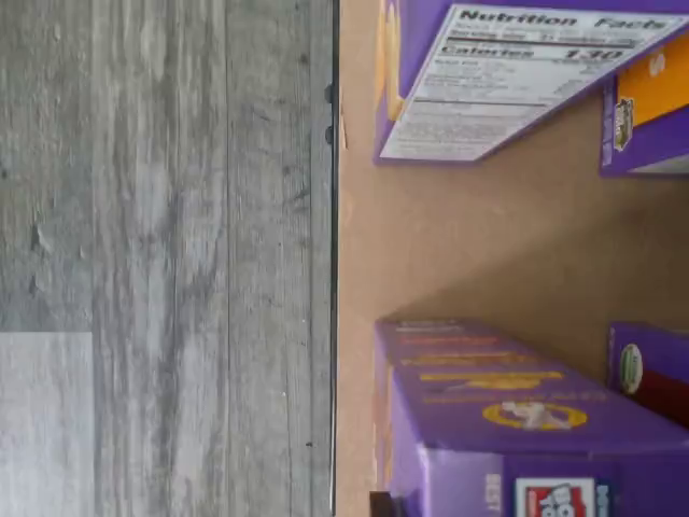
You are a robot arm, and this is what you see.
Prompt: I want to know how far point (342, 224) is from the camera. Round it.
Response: Roughly 12 in.

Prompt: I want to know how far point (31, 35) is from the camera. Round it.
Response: Roughly 14 in.

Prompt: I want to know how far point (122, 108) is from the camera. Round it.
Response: Roughly 14 in.

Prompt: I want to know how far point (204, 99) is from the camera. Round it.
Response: Roughly 15 in.

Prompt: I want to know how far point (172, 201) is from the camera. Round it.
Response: Roughly 15 in.

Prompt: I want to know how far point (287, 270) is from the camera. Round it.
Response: Roughly 15 in.

